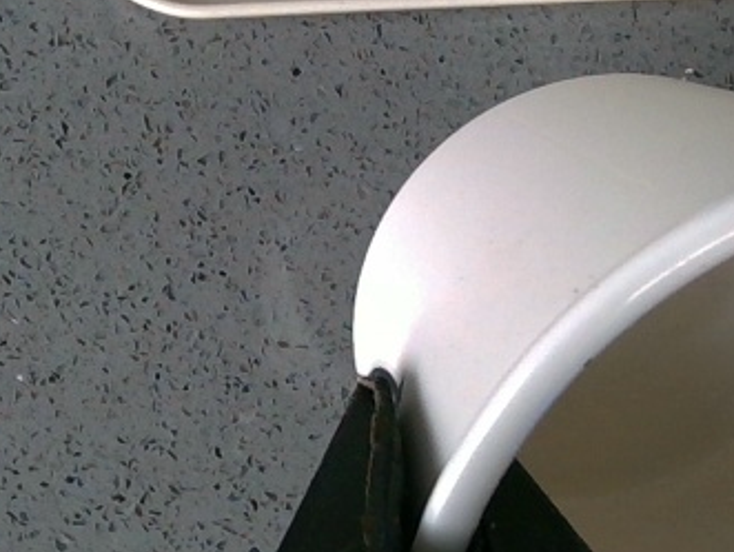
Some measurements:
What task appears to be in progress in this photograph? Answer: A gripper appears to be grasping or positioning a white, cup-like vessel above a speckled surface.
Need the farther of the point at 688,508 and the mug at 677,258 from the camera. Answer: the point at 688,508
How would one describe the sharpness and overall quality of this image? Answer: Slightly soft and grainy, but clear.
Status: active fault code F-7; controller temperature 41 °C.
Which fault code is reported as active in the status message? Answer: The active fault code is F-7.
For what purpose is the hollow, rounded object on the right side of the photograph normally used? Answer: It is normally used to hold a drink or other contents.
